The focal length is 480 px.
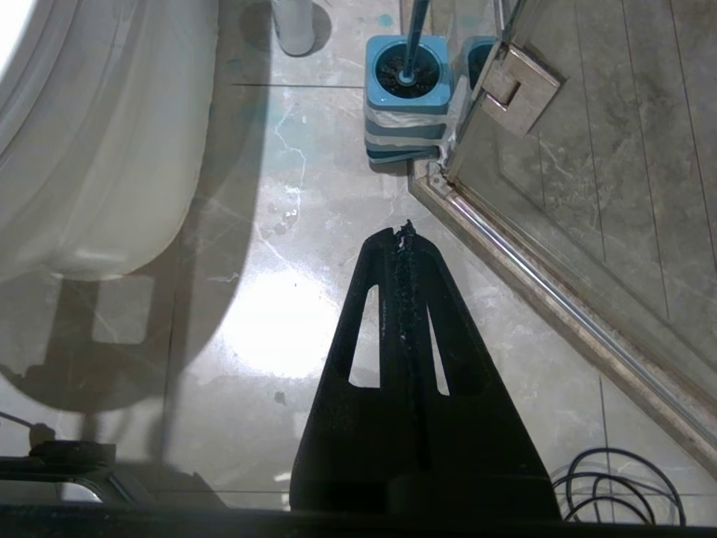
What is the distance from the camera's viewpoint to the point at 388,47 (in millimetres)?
599

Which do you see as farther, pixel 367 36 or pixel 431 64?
pixel 367 36

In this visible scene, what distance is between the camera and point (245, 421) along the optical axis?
63.0cm

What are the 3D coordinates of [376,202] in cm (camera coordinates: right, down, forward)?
(2.5, -9.7, 71.0)

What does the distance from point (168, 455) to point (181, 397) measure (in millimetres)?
73

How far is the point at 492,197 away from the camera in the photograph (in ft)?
1.96

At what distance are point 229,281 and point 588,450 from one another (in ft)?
1.72

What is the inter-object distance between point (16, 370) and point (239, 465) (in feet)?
1.09

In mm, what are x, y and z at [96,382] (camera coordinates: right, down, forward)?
(-350, 151, 640)

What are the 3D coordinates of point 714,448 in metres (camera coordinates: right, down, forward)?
(0.426, 0.215, 0.583)

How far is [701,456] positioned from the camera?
59.8 cm

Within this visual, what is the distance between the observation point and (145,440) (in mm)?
623

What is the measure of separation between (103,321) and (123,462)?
0.620 ft

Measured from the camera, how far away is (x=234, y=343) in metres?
0.66

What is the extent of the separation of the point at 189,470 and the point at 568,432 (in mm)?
490

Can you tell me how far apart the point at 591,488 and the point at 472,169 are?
1.393 feet

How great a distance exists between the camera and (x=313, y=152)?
731 mm

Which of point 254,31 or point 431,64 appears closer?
point 431,64

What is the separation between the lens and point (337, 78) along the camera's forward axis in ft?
2.53

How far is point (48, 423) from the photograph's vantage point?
2.056 ft
